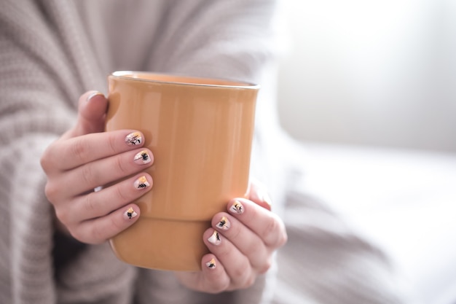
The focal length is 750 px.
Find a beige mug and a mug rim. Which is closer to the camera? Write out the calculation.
Beige mug: pixel (183, 160), depth ~ 40.5 cm
Mug rim: pixel (188, 77), depth ~ 47.6 cm
Compare the depths: 40.5 < 47.6
Closer: beige mug
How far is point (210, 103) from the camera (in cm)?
40.2
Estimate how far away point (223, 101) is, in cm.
40.5
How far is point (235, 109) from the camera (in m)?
0.411
